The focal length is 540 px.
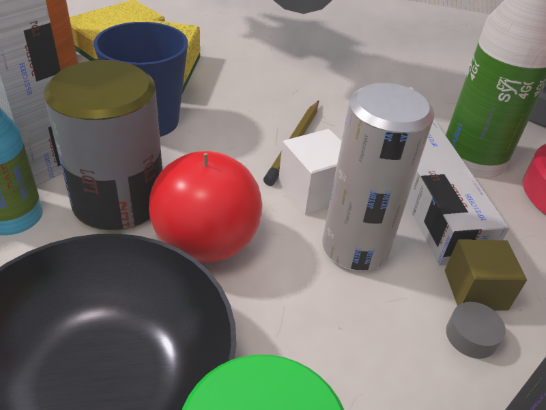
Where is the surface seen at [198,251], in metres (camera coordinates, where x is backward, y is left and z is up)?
(-0.366, 0.050, -0.032)

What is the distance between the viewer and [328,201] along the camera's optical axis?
0.452 m

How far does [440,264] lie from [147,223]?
0.760ft

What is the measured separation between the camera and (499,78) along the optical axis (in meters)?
0.438

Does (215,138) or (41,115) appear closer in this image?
(41,115)

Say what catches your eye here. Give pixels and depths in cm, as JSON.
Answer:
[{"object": "block", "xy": [484, 273], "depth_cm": 36.5}, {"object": "can", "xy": [106, 141], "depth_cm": 35.9}, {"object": "pencil", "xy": [297, 132], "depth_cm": 51.8}, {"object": "cap", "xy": [475, 330], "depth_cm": 35.7}]

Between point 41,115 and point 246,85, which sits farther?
point 246,85

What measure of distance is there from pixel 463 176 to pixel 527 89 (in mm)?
88

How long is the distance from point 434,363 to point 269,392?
185mm

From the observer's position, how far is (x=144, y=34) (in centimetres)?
50.7

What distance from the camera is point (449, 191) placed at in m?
0.425

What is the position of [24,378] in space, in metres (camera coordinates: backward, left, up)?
(-0.320, 0.148, -0.103)

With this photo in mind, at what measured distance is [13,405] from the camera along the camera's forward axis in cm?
30.6

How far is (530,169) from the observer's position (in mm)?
481

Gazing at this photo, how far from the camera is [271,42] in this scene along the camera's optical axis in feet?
2.214

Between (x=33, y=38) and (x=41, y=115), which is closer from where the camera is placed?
(x=33, y=38)

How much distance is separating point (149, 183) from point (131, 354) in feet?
0.421

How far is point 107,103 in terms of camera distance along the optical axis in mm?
352
